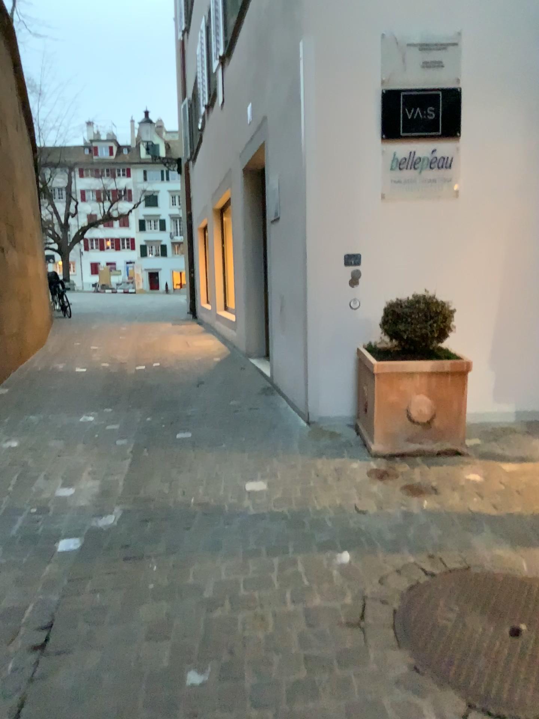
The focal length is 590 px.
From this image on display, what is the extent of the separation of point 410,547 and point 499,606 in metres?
0.46

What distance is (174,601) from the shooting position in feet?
6.78

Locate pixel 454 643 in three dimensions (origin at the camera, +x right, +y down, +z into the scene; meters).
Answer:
(0.57, 0.89, 1.82)

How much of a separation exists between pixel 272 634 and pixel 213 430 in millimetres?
2173

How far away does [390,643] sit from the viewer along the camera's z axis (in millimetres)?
1828

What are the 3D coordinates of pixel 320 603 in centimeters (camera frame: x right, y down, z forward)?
(18, 86, 202)

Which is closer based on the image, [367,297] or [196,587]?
[196,587]

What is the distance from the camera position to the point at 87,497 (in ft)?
9.80

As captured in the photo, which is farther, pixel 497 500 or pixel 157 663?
pixel 497 500

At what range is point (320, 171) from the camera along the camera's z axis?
379 centimetres

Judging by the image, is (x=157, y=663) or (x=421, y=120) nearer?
(x=157, y=663)

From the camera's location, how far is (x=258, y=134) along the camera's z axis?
494 cm

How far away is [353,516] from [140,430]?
186 centimetres

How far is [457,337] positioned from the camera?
3973mm

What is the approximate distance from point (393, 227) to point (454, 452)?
1485mm

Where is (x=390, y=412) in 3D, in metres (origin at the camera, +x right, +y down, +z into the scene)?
(0.69, 0.35, 3.38)

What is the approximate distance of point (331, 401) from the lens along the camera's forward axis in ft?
13.1

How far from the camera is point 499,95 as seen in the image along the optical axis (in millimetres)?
3773

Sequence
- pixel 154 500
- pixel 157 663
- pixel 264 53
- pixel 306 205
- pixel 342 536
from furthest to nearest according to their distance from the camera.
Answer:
pixel 264 53, pixel 306 205, pixel 154 500, pixel 342 536, pixel 157 663

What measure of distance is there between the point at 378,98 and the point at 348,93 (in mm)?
203

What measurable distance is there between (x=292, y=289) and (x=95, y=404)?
1.81 meters

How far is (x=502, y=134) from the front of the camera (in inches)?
150

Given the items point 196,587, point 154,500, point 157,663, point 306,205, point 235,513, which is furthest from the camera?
point 306,205
